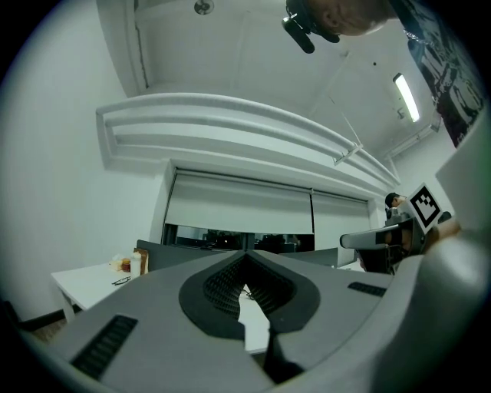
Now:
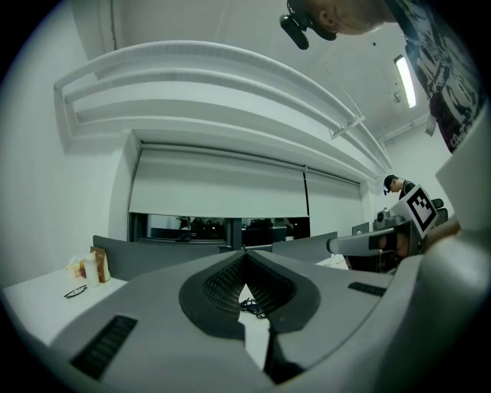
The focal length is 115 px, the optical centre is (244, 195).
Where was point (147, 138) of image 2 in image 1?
[181, 165]
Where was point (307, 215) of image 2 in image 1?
[312, 232]
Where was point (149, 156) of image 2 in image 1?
[182, 180]
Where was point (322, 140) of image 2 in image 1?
[326, 166]
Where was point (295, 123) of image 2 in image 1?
[302, 153]
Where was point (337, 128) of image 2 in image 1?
[339, 156]
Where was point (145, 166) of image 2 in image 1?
[179, 188]
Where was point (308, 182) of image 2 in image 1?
[314, 203]
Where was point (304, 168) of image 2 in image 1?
[311, 191]
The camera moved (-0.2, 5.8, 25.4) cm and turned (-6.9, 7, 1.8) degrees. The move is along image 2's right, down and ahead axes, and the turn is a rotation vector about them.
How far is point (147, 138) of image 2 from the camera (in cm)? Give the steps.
Match in image 1: (181, 165)
Lens distortion: too large to triangulate
Depth by eye ≈ 75.5 cm
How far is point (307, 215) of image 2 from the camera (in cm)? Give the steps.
Match in image 1: (312, 232)
Lens distortion: too large to triangulate
Depth by eye ≈ 120.7 cm
